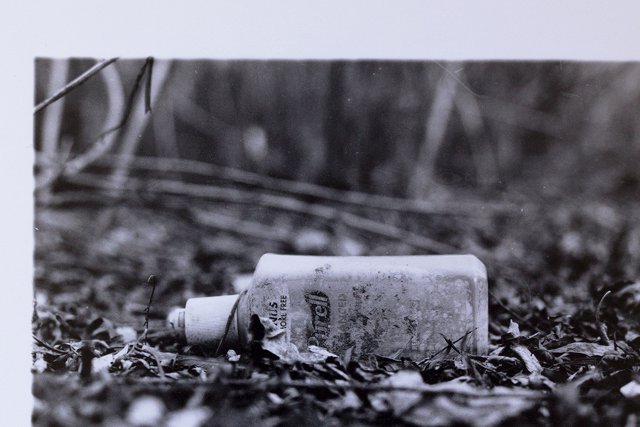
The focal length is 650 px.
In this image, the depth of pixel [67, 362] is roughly 31.2 cm.
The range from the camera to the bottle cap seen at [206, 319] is 30.0 cm.
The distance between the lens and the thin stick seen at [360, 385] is 28.7 cm.
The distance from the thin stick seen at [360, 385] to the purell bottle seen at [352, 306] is 3.5 cm.
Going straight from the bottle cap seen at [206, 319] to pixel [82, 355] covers 6.7 cm.
